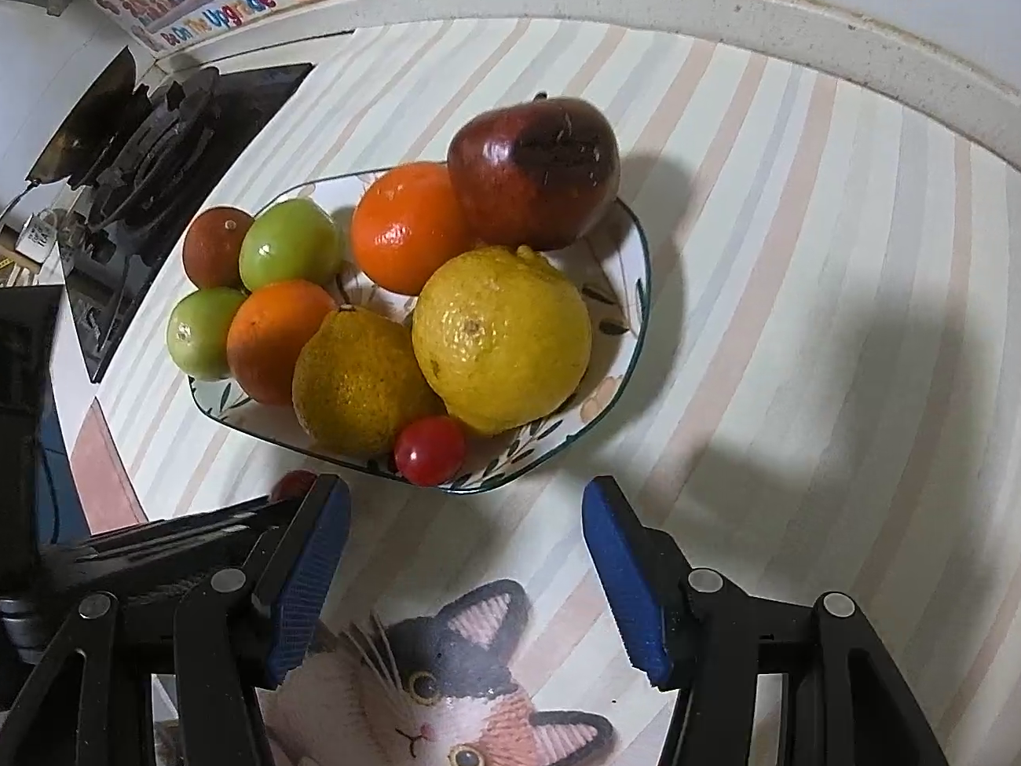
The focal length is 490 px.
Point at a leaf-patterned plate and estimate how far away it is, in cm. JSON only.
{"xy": [633, 267], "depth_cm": 17.9}
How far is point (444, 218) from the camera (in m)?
0.196
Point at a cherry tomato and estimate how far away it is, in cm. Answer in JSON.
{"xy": [429, 449], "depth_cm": 16.7}
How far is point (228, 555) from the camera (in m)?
0.118
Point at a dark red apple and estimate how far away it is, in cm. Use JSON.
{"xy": [535, 173], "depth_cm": 14.8}
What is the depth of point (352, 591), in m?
0.206
